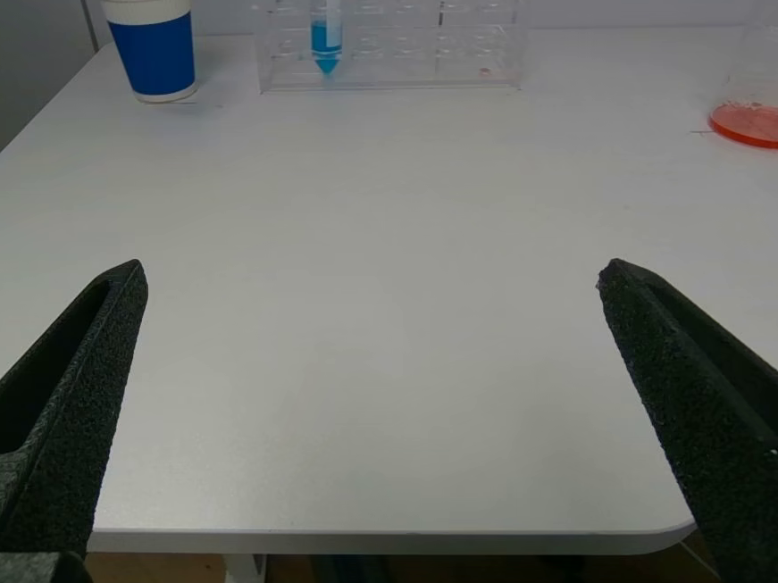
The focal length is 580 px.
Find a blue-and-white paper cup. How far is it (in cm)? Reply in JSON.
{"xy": [150, 18], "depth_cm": 47.3}
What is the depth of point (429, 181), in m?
0.401
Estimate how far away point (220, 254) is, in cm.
34.5
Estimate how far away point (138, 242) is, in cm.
35.9
